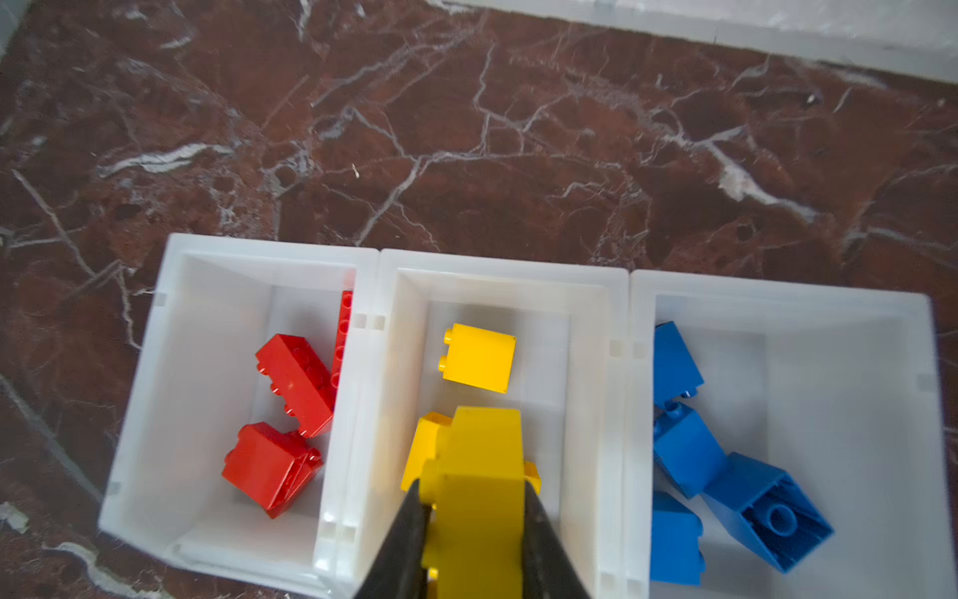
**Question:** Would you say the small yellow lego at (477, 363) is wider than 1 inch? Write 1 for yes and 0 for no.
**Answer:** 1

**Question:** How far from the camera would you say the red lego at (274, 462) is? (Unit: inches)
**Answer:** 8.1 inches

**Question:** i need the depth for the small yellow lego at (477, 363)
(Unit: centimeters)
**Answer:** 20.1 centimeters

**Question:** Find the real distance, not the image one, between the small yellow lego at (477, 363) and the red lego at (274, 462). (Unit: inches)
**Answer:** 5.3 inches

